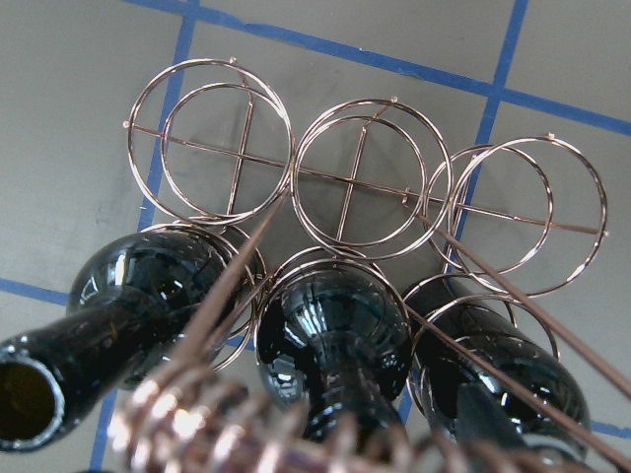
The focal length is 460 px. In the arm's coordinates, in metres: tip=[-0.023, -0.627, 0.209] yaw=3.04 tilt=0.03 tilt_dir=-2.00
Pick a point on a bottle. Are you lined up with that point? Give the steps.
Bottle: at (136, 291)
Spot straight below the gripper: (352, 404)
Error right in the image ≈ -0.080 m
Error up in the image ≈ 0.039 m
Image right, in the arm's axes = (cos(yaw), sin(yaw)) = (cos(3.04), sin(3.04)) = (-0.995, 0.101)
Image up, in the arm's axes = (-sin(yaw), cos(yaw)) = (-0.101, -0.995)
Move = error right × image right + error up × image up = -0.080 × (-0.995, 0.101) + 0.039 × (-0.101, -0.995) = (0.076, -0.047) m
Goal = tip + move = (-0.023, -0.627) + (0.076, -0.047) = (0.053, -0.674) m
Length of the move = √(0.076² + (-0.047)²) = 0.089 m
Lined up (within 0.02 m)? 0.089 ≥ 0.02, so no
